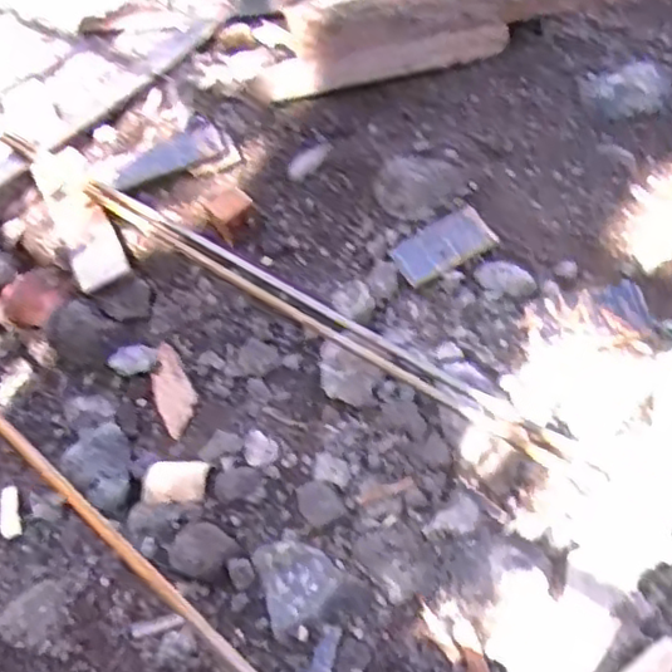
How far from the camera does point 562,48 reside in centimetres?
107.2

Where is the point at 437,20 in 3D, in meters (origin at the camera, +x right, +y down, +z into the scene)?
(0.133, -0.411, 1.021)

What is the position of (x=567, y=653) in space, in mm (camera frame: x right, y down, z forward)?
(181, 249, 613)

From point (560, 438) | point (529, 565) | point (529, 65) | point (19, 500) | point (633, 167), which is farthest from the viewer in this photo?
point (529, 65)

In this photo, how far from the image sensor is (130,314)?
2.954 ft

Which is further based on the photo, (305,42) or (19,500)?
(305,42)

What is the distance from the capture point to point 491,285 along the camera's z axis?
0.832 metres

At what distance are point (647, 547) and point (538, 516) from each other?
0.306 feet

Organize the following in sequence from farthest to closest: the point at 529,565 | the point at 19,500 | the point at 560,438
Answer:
the point at 19,500 > the point at 560,438 > the point at 529,565

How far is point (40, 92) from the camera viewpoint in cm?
117.5

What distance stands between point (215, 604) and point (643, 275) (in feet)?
1.769

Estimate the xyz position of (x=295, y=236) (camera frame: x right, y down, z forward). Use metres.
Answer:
(-0.046, -0.115, 0.919)

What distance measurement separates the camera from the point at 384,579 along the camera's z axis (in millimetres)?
670

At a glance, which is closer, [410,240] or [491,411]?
[491,411]

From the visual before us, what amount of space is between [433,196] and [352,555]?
42.0 centimetres

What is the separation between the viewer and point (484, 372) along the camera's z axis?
2.532 ft

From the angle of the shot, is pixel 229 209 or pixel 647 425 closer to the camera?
pixel 647 425

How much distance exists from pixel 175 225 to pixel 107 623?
0.456 m

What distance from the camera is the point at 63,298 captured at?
91.2cm

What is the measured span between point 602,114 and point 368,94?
11.96 inches

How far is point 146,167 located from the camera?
101.1 cm

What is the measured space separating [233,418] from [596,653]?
0.399 m

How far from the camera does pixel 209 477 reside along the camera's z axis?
0.747 meters
